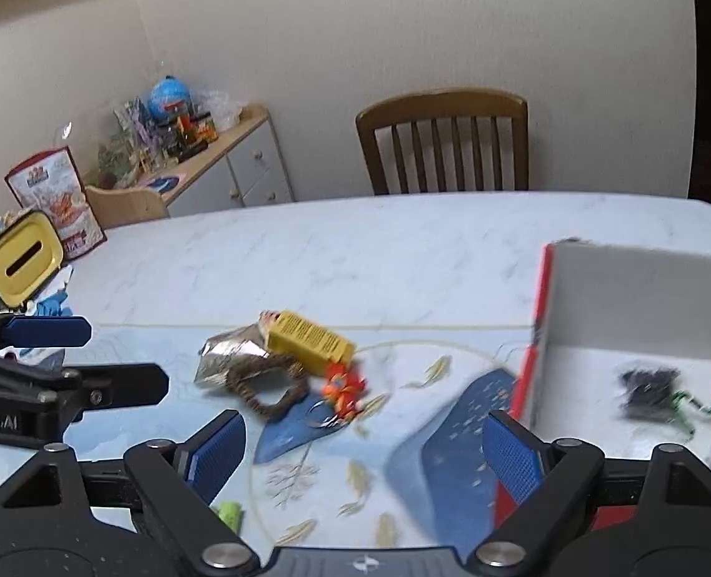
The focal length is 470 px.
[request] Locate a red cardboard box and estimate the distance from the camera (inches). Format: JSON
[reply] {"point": [683, 295], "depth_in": 12.6}
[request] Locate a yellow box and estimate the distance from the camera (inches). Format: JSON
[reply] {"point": [309, 340], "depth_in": 16.8}
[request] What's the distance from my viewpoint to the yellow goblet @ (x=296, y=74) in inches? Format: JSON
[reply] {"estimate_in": null}
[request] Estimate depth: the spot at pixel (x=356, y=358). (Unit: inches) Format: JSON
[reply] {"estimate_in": 17.8}
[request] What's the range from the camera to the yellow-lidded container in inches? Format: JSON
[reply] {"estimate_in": 27.6}
